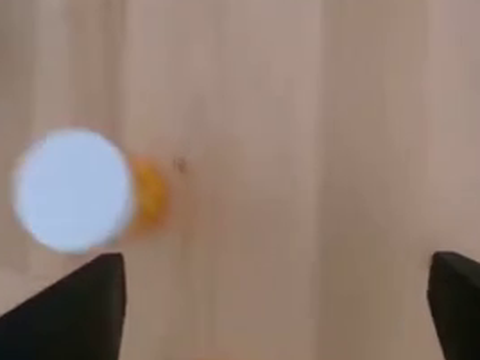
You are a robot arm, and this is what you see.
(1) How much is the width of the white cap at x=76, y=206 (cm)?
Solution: Approx. 4.4 cm
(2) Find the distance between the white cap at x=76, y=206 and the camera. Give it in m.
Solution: Approx. 0.207 m
